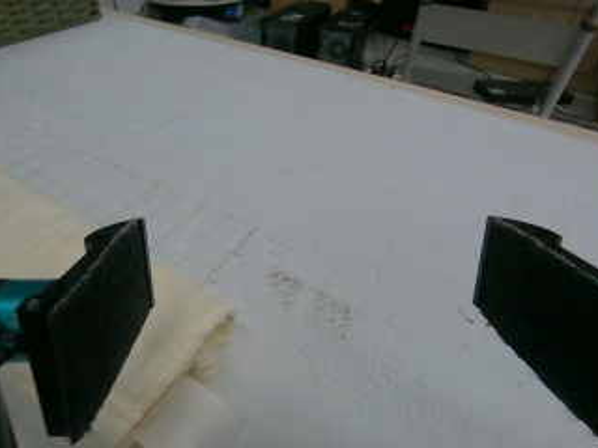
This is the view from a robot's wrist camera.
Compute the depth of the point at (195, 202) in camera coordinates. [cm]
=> Approx. 25.7cm
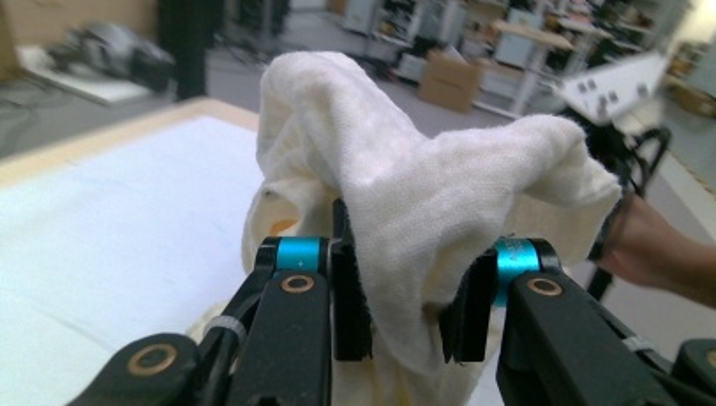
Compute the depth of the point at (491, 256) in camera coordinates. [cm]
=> Approx. 8.2cm
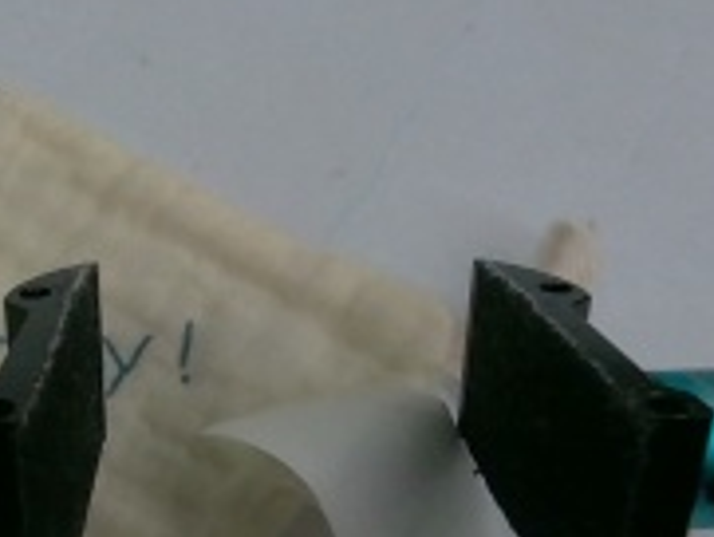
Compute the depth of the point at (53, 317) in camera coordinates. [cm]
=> Approx. 8.1cm
